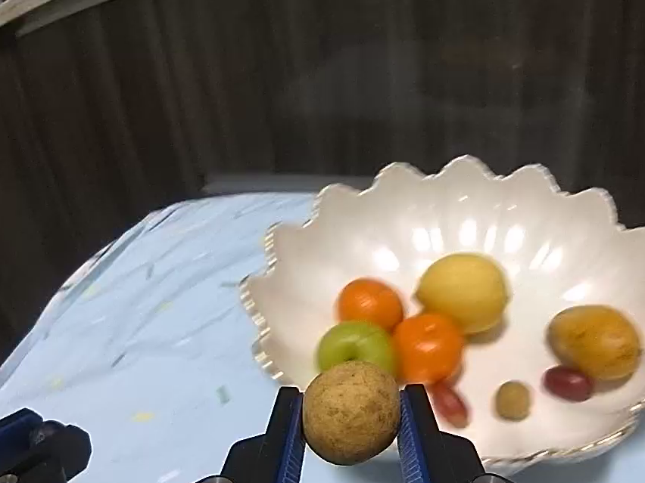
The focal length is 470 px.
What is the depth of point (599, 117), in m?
0.477
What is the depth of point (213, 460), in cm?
26.4
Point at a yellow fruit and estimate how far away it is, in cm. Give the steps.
Location: (462, 286)
Endpoints: (429, 266), (503, 312)
Apparent size = sqrt((503 - 429)^2 + (312 - 266)^2) = 87 px
Actual size: about 5.7 cm
Distance from the camera = focal length * actual size / apparent size = 470 * 5.7 / 87 = 30.8 cm
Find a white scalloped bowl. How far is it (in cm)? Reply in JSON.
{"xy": [563, 249], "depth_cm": 34.3}
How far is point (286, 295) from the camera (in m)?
0.315
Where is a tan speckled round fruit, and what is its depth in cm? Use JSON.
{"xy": [349, 410], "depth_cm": 10.6}
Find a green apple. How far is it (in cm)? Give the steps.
Location: (353, 338)
Endpoints: (319, 344), (394, 349)
Apparent size = sqrt((394 - 319)^2 + (349 - 344)^2) = 75 px
Actual size: about 4.3 cm
Distance from the camera = focal length * actual size / apparent size = 470 * 4.3 / 75 = 26.9 cm
